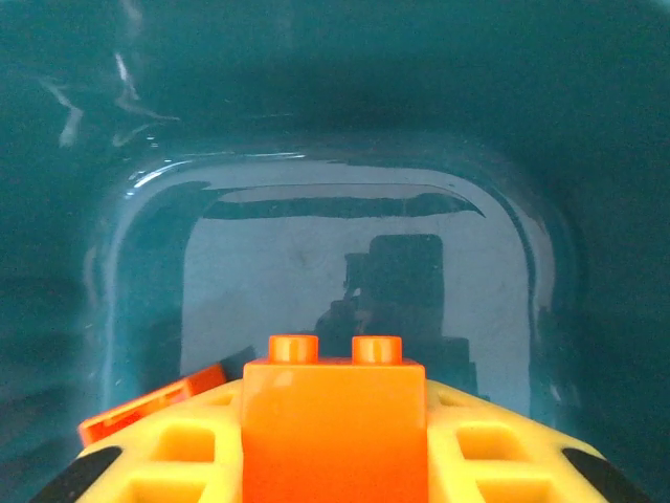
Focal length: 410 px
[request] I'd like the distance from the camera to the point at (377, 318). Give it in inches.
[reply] 4.6
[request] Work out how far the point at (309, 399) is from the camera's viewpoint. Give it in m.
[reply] 0.065
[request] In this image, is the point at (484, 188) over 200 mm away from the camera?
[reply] No.
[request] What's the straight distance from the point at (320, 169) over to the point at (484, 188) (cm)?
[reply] 4.6
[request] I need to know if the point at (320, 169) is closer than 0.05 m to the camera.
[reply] No.
